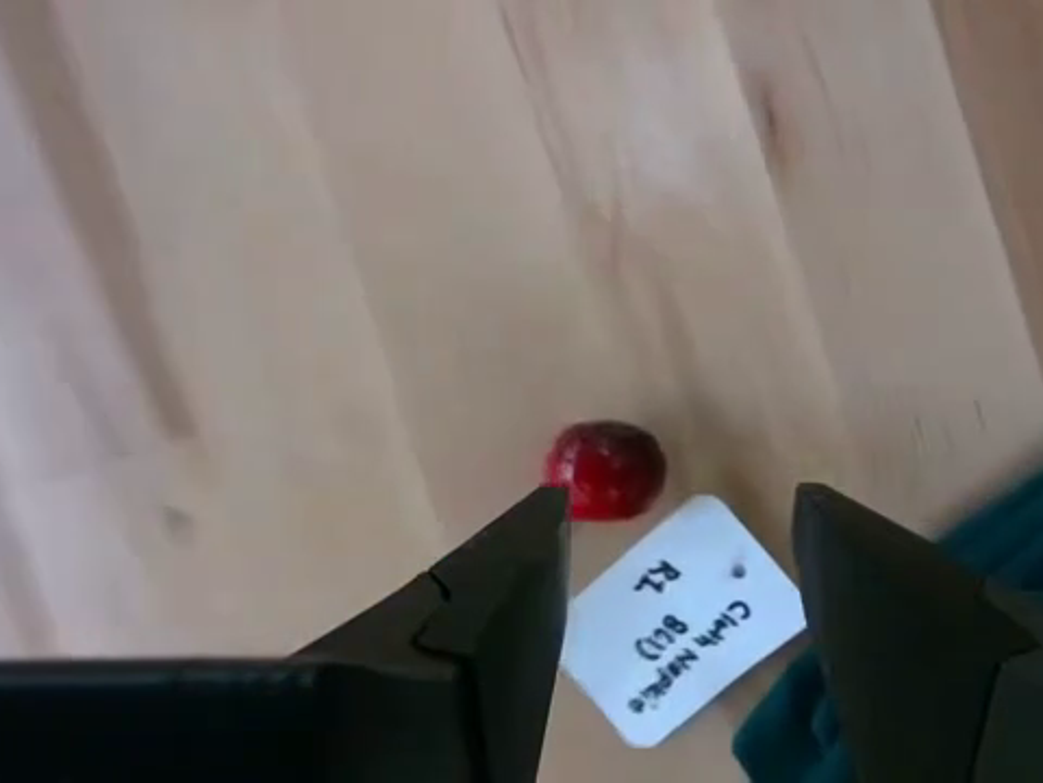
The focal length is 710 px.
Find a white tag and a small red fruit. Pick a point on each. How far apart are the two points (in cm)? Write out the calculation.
White tag: at (681, 610), depth ≈ 15.1 cm
Small red fruit: at (602, 468), depth ≈ 13.3 cm
Difference across the image ≈ 3.6 cm
Depth difference = 15.1 - 13.3 = 1.8 cm
Distance = √(difference across the image² + depth difference²) = √(3.6² + 1.8²) = 4.0 cm
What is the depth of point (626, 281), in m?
0.15
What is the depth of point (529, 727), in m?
0.08
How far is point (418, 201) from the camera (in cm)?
15.2
